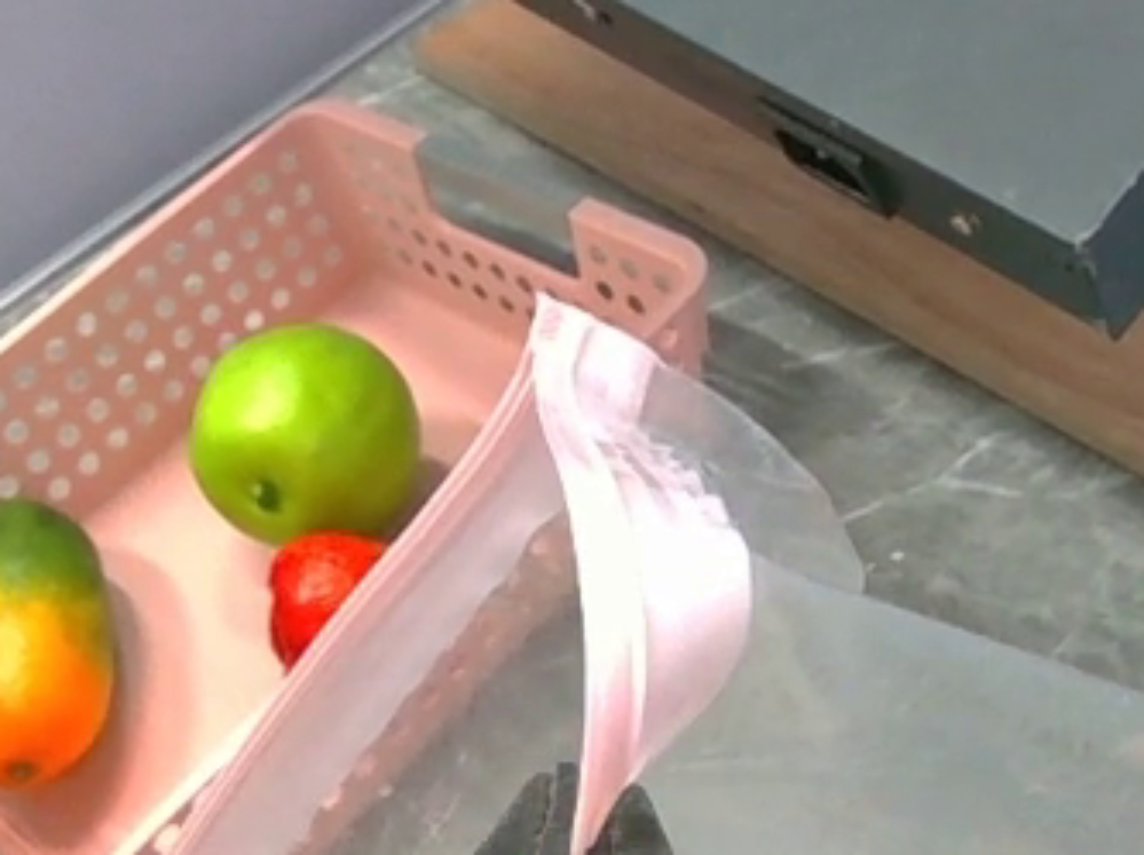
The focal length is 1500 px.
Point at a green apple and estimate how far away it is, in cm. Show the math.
Pixel: (307, 424)
Edge pixels: (189, 441), (418, 425)
Size in the image = √((418 − 189)² + (441 − 425)²) = 230 px
True size ≈ 7.8 cm
Distance from the camera = focal length × true size / size in the image = 1500 × 7.8 / 230 = 50.9 cm
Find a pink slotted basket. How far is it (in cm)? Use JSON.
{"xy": [307, 238], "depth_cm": 60.4}
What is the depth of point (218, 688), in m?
0.528
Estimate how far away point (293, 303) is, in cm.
62.1
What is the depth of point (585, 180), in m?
0.657
